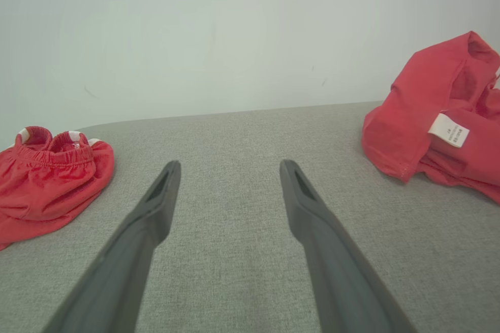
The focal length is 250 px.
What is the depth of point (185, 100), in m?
0.641
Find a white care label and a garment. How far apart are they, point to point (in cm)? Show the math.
White care label: at (447, 130), depth ≈ 24.1 cm
Garment: at (499, 164), depth ≈ 21.8 cm
Difference across the image ≈ 4.8 cm
Depth difference = 24.1 − 21.8 = 2.3 cm
Straight-line distance = √(difference across the image² + depth difference²) = √(4.8² + 2.3²) = 5.3 cm
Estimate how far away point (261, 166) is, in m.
0.302
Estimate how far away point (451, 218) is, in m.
0.222
